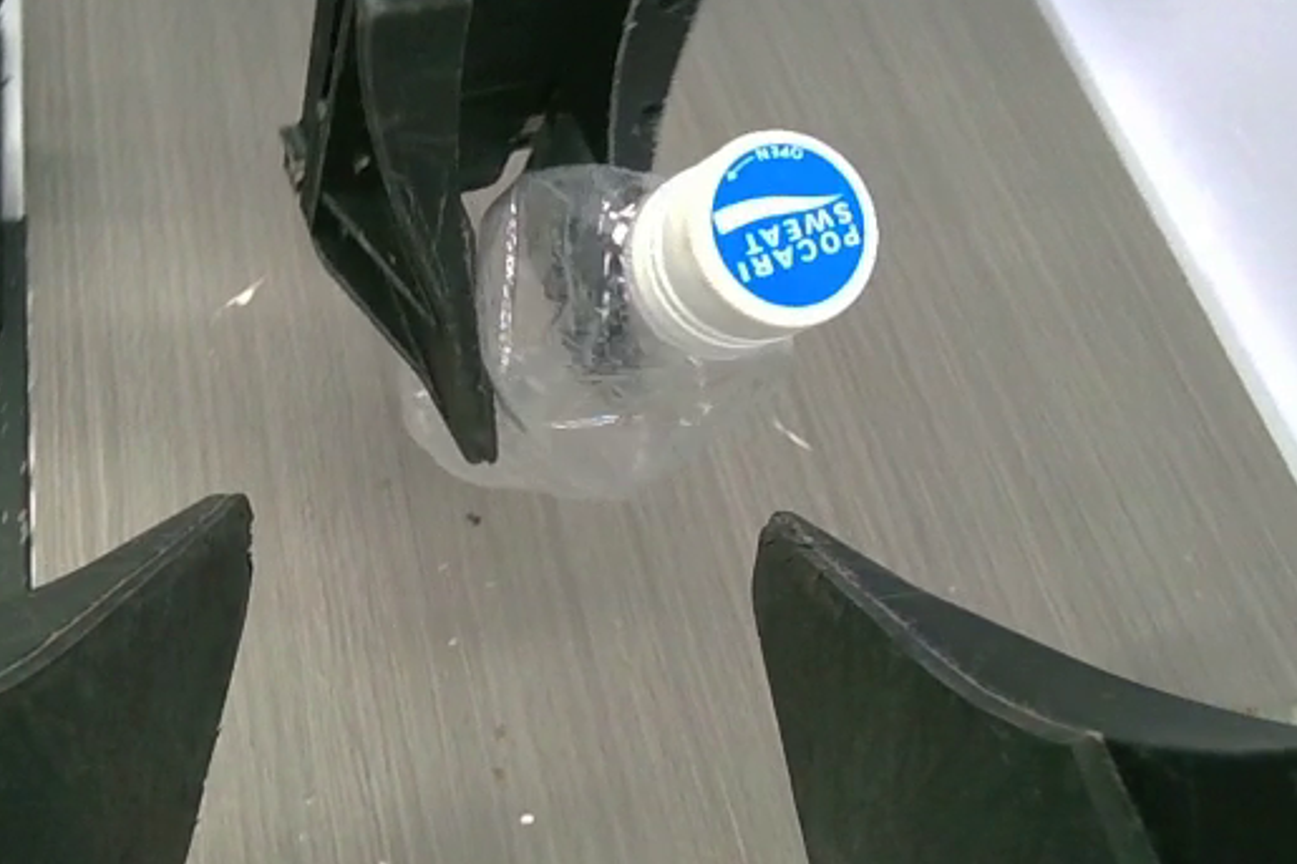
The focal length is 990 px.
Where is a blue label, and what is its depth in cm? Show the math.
Location: (789, 215)
Edge pixels: (780, 306), (796, 146)
Size in pixels = √((796 - 780)² + (306 - 146)²) = 161 px
True size ≈ 2.4 cm
Depth = focal length · true size / size in pixels = 990 · 2.4 / 161 = 14.8 cm
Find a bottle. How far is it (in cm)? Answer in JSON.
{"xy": [643, 298], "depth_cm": 15.9}
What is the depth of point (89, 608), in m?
0.10
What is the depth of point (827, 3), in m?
0.68
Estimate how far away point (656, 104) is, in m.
0.24
